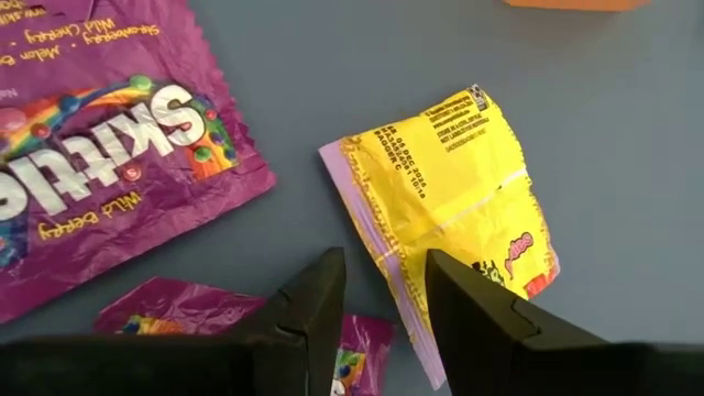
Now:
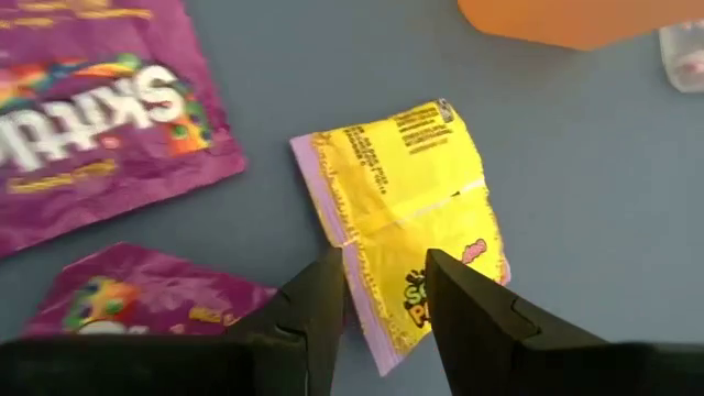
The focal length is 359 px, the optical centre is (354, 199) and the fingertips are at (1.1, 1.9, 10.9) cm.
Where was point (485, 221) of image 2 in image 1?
[530, 213]
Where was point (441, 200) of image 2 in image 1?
[483, 197]
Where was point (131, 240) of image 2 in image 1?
[166, 274]
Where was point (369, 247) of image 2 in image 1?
[411, 256]
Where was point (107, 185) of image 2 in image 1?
[134, 219]
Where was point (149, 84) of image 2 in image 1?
[165, 106]
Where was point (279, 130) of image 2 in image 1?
[306, 139]
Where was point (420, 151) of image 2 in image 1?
[458, 146]
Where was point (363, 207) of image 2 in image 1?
[402, 213]
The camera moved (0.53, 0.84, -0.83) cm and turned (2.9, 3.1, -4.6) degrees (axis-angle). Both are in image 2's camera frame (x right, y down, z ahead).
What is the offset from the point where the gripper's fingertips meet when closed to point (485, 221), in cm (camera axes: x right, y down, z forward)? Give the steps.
Same point in image 1: (530, 213)
Lens distortion: small
With the camera's turn undone = (530, 213) rotated by (-2.9, -3.1, 4.6) degrees = (505, 244)
Shift in y = 244 - 221 = 23 px
Pixels from centre = 244 - 199 = 45 px
Depth = (focal length × move down - pixels from centre × move ahead) / shift = (359 × 0.84 - 45 × (-0.83)) / 23 = (301.56 - (-37.35)) / 23 = 338.91 / 23 = 14.7 cm
Right of the camera = (x - centre x) × depth / focal length = (485 - 354) × 14.7 / 359 = 5.4 cm
Down from the camera = (y - centre y) × depth / focal length = (221 - 199) × 14.7 / 359 = 0.9 cm
Offset = (right, down, depth) - fingertips = (5.4, 0.9, 14.7) - (1.1, 1.9, 10.9) = (4.3, -1.0, 3.8) cm
Would closing now pinch that exact spot? no
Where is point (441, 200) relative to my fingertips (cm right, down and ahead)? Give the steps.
Same point in image 1: (483, 197)
Lens distortion: small
With the camera's turn undone = (483, 197) rotated by (-2.9, -3.1, 4.6) degrees = (461, 224)
Shift in y = 224 - 200 = 24 px
Pixels from centre = 224 - 199 = 25 px
Depth = (focal length × move down - pixels from centre × move ahead) / shift = (359 × 0.84 - 25 × (-0.83)) / 24 = (301.56 - (-20.75)) / 24 = 322.31 / 24 = 13.4 cm
Right of the camera = (x - centre x) × depth / focal length = (441 - 354) × 13.4 / 359 = 3.2 cm
Down from the camera = (y - centre y) × depth / focal length = (200 - 199) × 13.4 / 359 = 0.0 cm
Offset = (right, down, depth) - fingertips = (3.2, 0.0, 13.4) - (1.1, 1.9, 10.9) = (2.1, -1.9, 2.5) cm
Would closing now pinch that exact spot? no
